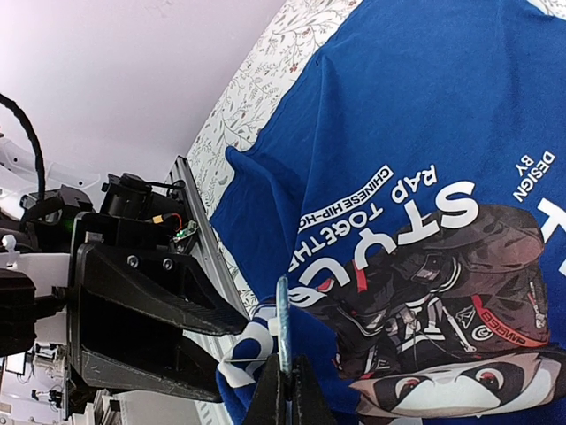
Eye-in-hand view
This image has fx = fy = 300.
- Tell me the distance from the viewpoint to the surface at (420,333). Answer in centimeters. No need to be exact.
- 16 cm
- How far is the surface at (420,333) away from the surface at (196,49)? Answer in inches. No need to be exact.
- 25 in
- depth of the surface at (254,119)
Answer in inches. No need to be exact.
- 17 in
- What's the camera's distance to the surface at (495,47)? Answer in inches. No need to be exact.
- 6 in
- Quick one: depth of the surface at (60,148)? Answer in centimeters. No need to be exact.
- 55 cm
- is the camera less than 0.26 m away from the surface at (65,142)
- no
